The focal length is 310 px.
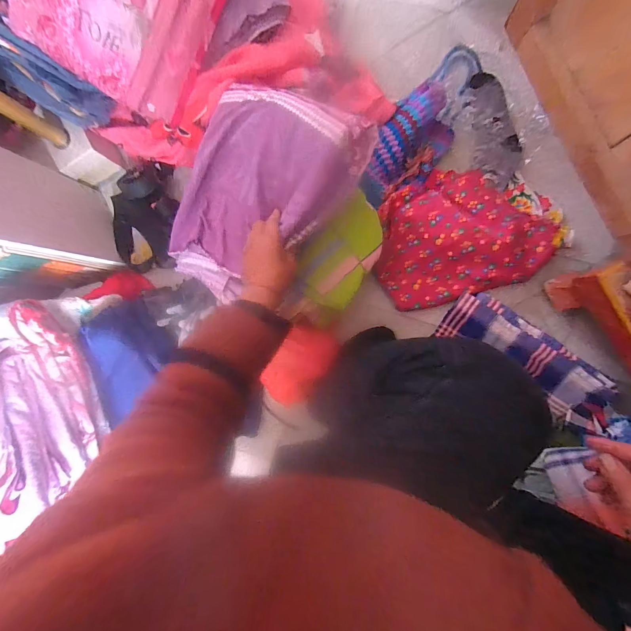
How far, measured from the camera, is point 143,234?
0.722 meters

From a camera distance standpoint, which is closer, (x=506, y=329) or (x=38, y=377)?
(x=38, y=377)

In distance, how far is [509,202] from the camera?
641 mm

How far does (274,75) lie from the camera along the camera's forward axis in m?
0.587

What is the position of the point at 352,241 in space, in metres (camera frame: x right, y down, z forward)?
(0.065, -0.129, 0.545)

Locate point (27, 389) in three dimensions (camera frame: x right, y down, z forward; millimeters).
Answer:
(-475, 122, 518)

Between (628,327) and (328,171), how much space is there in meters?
0.500

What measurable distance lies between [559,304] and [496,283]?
5.04 inches

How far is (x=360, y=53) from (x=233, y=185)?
0.421m

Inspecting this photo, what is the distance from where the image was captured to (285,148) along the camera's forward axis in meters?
0.470

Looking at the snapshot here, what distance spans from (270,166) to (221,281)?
210 mm

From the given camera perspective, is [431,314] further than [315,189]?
Yes

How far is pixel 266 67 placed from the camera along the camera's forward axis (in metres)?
0.581

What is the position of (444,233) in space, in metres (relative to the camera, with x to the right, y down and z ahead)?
(0.248, -0.157, 0.602)

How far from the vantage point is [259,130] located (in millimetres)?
485

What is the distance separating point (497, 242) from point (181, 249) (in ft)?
1.948

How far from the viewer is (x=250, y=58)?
1.879ft

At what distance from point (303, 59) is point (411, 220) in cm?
36.9

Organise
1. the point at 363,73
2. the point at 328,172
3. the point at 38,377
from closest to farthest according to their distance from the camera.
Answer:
the point at 328,172, the point at 38,377, the point at 363,73

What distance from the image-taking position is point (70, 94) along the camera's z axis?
582mm

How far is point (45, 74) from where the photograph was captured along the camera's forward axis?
0.566 meters

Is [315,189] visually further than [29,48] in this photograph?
No

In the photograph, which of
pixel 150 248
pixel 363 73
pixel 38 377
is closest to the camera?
pixel 38 377
